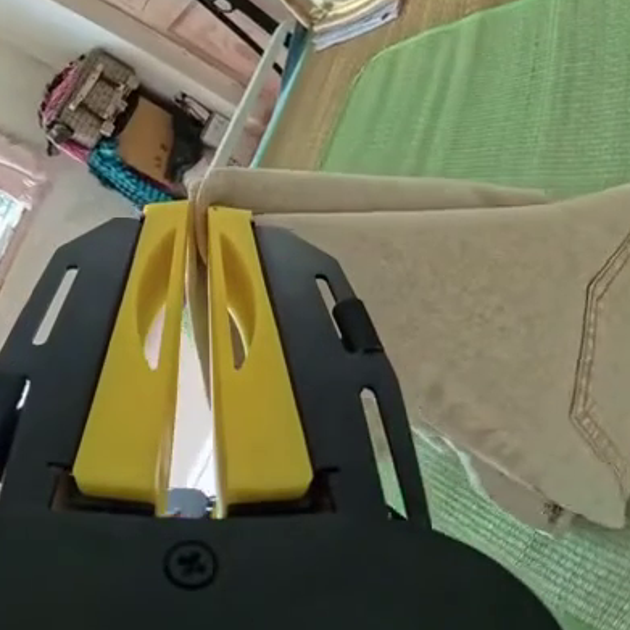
Operator: Which is farther away in this picture, the spot at pixel x=86, y=152 or the spot at pixel x=68, y=418?
Robot: spot at pixel x=86, y=152
Operator: Between the spot at pixel x=36, y=139 and the spot at pixel x=190, y=63, which is further from where the shot was taken?
Robot: spot at pixel x=36, y=139
Operator: Nearer to camera: the spot at pixel x=91, y=5, or the spot at pixel x=376, y=12?
Robot: spot at pixel x=376, y=12
Operator: What is the distance between the camera and the spot at pixel x=321, y=145? I need it in cm.
Robot: 87
Operator: how far apart the spot at pixel x=86, y=152 and the spot at pixel x=190, y=63
I need it in cm.
Robot: 72
